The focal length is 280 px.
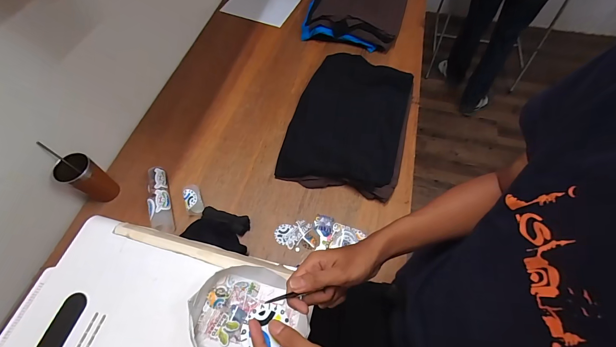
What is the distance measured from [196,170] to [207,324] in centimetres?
49.2

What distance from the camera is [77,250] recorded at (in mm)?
561

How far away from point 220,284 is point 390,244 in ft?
1.083

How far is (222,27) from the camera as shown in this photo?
112.5 cm

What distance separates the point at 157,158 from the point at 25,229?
0.397 metres

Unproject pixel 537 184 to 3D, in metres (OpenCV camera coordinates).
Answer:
(0.230, 0.011, 0.282)

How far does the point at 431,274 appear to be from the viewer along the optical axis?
17.35 inches

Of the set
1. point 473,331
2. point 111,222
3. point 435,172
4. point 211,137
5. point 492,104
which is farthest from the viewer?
point 492,104

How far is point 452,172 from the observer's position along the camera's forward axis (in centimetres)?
177.6

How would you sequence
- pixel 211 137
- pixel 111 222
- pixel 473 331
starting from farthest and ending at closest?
pixel 211 137 → pixel 111 222 → pixel 473 331

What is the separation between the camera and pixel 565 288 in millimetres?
240

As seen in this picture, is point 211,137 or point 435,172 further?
point 435,172

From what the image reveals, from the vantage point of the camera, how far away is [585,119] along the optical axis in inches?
9.43

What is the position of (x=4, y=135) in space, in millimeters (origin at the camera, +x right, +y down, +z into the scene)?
(-918, -116, 853)

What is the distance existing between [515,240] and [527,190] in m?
0.054

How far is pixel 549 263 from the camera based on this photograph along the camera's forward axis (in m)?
0.256

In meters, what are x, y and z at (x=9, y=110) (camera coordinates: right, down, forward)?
(-0.890, -0.189, 0.843)

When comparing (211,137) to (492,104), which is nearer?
(211,137)

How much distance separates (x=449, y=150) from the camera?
1856 millimetres

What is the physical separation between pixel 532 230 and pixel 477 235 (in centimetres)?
8.5

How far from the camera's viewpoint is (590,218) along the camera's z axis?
0.228 meters

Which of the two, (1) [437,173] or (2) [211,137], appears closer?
(2) [211,137]

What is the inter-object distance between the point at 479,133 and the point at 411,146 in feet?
4.412
